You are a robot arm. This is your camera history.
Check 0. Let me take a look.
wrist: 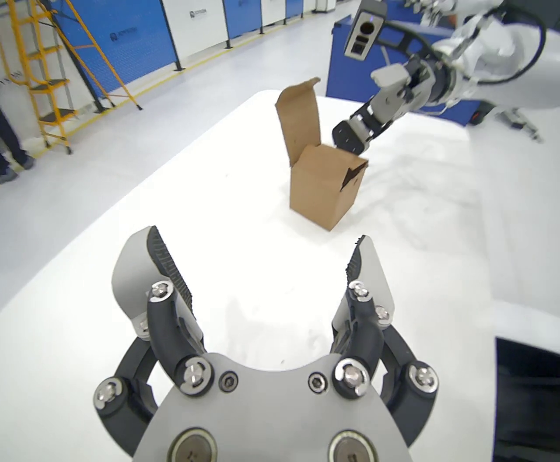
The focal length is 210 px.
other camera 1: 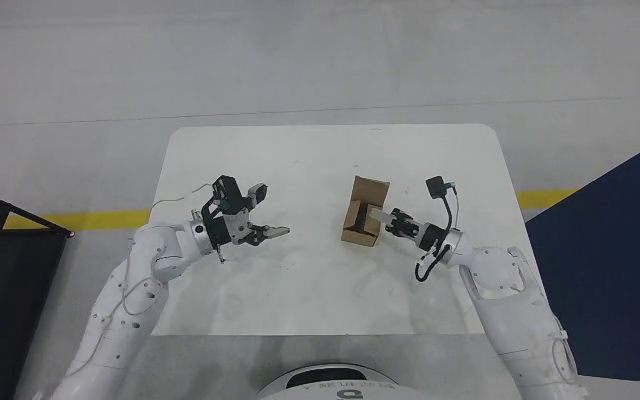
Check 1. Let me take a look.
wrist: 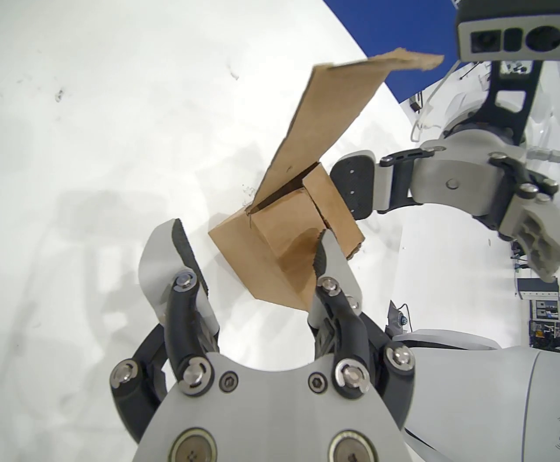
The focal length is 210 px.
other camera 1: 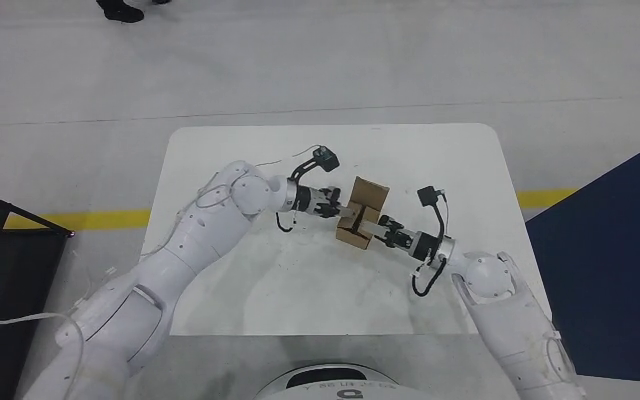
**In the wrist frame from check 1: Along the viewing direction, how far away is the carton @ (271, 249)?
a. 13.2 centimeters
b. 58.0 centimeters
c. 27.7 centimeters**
a

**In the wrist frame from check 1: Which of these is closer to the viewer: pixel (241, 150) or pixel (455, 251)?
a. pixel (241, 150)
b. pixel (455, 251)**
a

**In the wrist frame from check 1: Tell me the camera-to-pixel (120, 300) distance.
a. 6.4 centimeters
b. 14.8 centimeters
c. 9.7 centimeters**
b

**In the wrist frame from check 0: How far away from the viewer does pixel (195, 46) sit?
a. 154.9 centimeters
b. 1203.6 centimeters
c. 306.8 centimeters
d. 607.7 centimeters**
c

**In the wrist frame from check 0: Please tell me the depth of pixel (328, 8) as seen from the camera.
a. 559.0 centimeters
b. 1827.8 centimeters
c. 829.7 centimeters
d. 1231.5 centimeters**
a

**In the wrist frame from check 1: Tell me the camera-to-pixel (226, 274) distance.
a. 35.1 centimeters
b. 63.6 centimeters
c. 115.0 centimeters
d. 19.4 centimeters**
d

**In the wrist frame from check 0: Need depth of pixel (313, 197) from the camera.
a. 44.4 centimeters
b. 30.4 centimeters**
b

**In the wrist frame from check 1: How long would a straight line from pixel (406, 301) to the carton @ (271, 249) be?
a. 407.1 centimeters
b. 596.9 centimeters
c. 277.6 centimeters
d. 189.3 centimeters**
d

